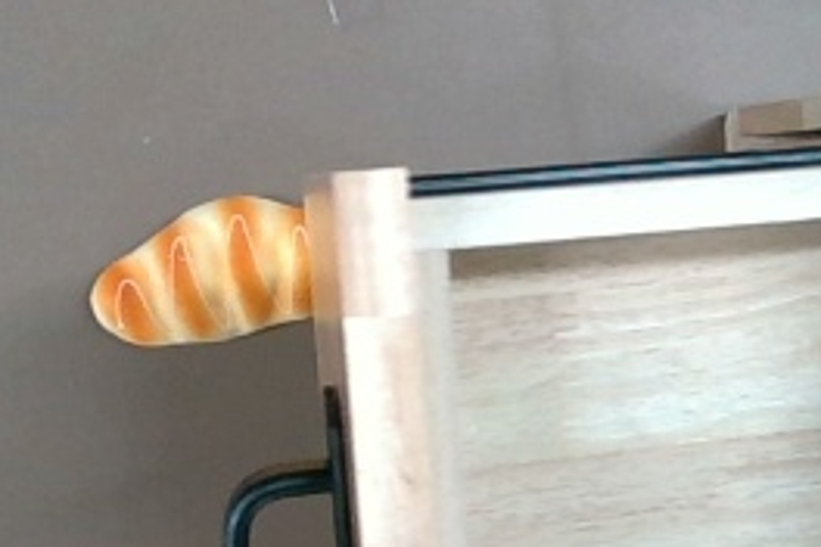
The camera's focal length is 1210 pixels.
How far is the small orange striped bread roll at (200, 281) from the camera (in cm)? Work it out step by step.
Physical size ≈ 6.0 cm
Edge pixels: (190, 209), (209, 341)
Size in the image = √((209 − 190)² + (341 − 209)²) = 133 px
Depth = focal length × physical size / size in the image = 1210 × 6.0 / 133 = 54.6 cm
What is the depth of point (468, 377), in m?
0.38
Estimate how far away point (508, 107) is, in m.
0.58
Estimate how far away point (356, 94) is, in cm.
57.6
